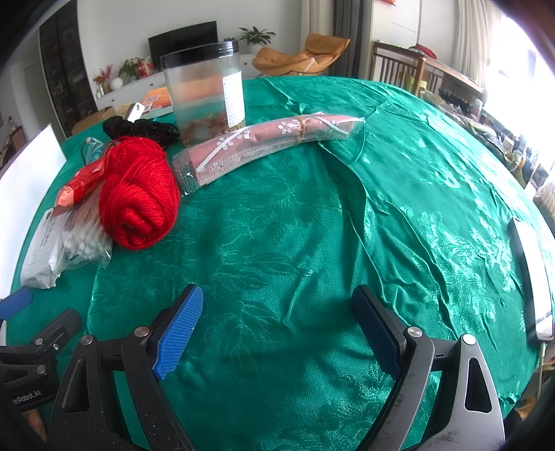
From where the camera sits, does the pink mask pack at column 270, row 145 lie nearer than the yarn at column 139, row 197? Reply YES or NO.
NO

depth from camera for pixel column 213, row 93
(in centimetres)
16.7

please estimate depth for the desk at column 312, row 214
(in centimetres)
14.8

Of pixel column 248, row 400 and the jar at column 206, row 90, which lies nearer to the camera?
pixel column 248, row 400

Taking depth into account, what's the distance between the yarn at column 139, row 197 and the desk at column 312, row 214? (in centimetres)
11.3

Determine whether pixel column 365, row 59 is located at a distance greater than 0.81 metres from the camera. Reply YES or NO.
YES

